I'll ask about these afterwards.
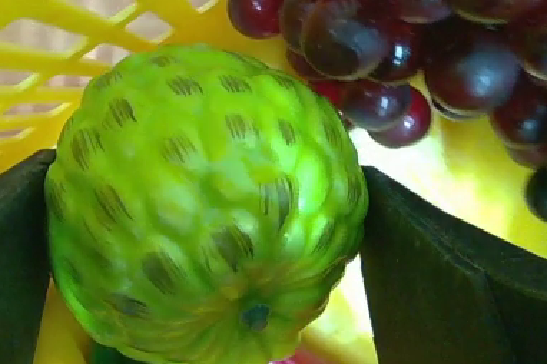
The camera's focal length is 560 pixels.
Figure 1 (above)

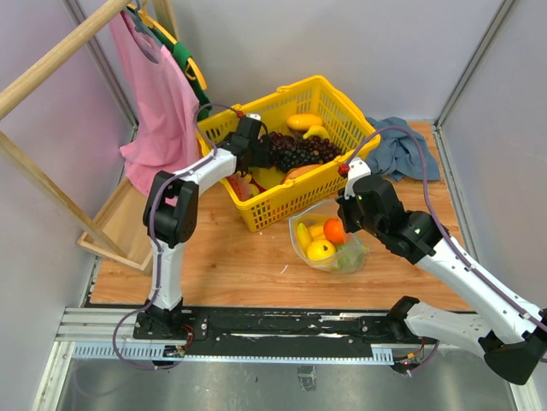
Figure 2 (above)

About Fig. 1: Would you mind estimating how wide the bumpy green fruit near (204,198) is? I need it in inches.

2.5

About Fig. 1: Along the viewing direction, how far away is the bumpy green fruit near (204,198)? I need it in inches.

3.9

